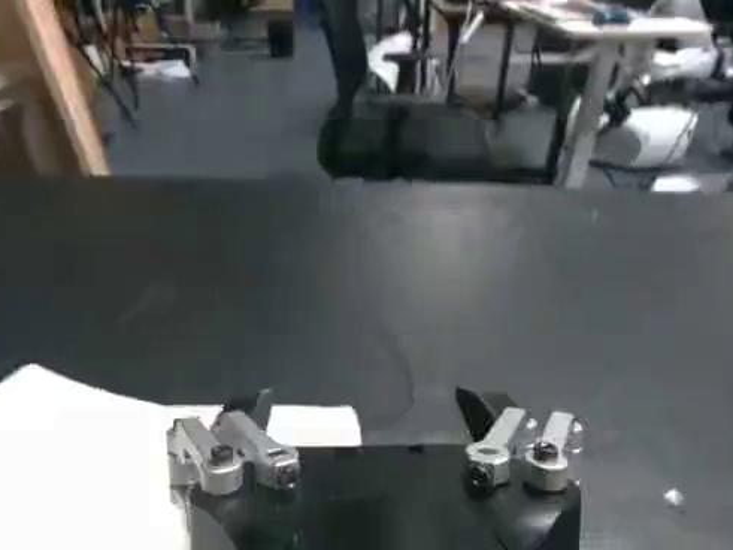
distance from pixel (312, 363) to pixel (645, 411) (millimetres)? ~187 mm
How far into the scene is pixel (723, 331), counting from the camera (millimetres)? ~322 mm
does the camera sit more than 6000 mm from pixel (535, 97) no
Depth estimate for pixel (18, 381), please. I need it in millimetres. ~276 mm
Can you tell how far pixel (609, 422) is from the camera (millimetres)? ~261 mm
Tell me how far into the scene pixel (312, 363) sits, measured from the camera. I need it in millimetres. ~293 mm
